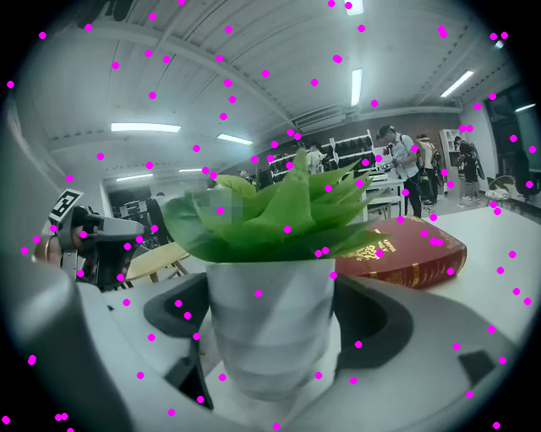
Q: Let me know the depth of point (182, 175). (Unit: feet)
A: 15.4 ft.
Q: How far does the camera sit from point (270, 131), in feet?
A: 11.3 ft.
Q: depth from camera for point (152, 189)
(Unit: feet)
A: 13.2 ft.
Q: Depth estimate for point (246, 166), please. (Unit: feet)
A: 16.0 ft.
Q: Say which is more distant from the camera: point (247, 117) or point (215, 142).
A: Point (215, 142).
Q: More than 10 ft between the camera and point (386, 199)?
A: No.
